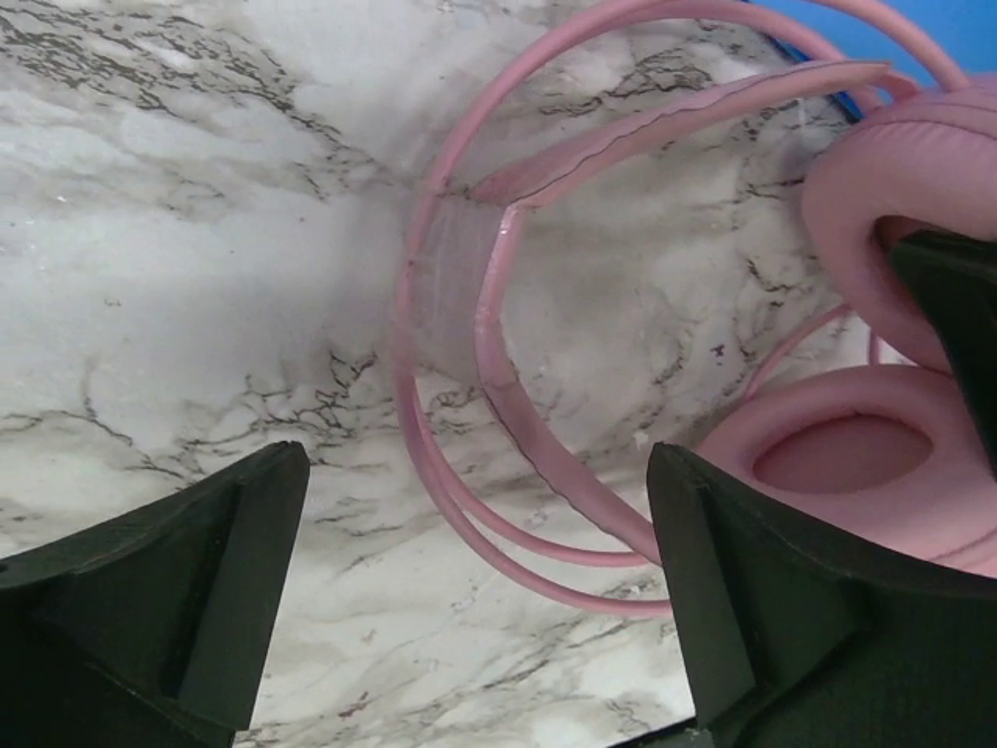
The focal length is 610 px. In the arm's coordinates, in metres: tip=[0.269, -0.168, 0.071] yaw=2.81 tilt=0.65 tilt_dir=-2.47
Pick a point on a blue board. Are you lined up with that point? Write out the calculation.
Blue board: at (974, 35)
Going straight down, the gripper lands at: (415, 386)
Error right in the picture ≈ 0.204 m
Error up in the picture ≈ 0.112 m
Picture right, in the arm's axes = (cos(yaw), sin(yaw)) = (cos(2.81), sin(2.81)) = (-0.946, 0.326)
Picture up, in the arm's axes = (-sin(yaw), cos(yaw)) = (-0.326, -0.946)
Move = error right * picture right + error up * picture up = 0.204 * (-0.946, 0.326) + 0.112 * (-0.326, -0.946) = (-0.229, -0.039) m
New position = tip + move = (0.269, -0.168) + (-0.229, -0.039) = (0.040, -0.207) m
Length of the move = sqrt((-0.229)^2 + (-0.039)^2) = 0.232 m
Lined up (within 0.02 m)? 0.232 >= 0.02, so no
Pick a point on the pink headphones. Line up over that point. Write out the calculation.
Pink headphones: at (863, 448)
Going straight down, the gripper lands at: (415, 386)
Error right in the picture ≈ 0.145 m
Error up in the picture ≈ -0.026 m
Picture right, in the arm's axes = (cos(yaw), sin(yaw)) = (cos(2.81), sin(2.81)) = (-0.946, 0.326)
Picture up, in the arm's axes = (-sin(yaw), cos(yaw)) = (-0.326, -0.946)
Move = error right * picture right + error up * picture up = 0.145 * (-0.946, 0.326) + (-0.026) * (-0.326, -0.946) = (-0.129, 0.072) m
New position = tip + move = (0.269, -0.168) + (-0.129, 0.072) = (0.140, -0.096) m
Length of the move = sqrt((-0.129)^2 + 0.072^2) = 0.148 m
Lined up to begin with (within 0.02 m)? 0.148 >= 0.02, so no
